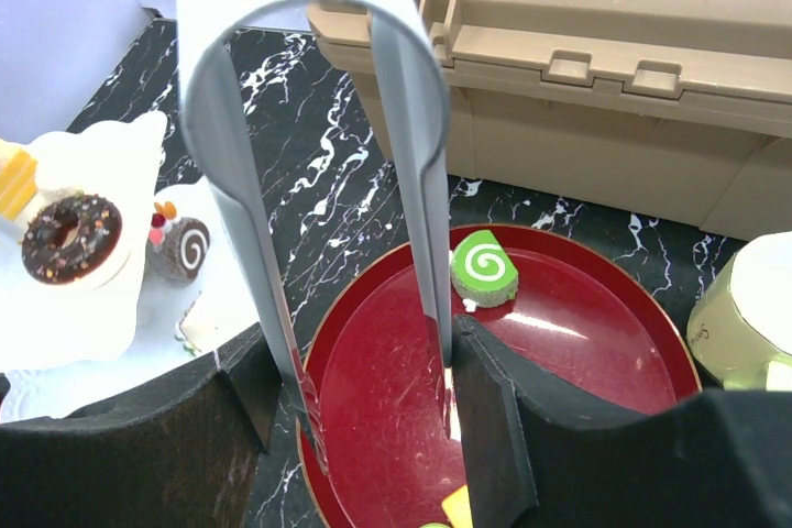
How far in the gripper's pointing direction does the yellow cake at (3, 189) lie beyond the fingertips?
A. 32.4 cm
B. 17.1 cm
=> B. 17.1 cm
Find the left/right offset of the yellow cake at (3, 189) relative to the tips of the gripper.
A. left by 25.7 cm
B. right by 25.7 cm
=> A. left by 25.7 cm
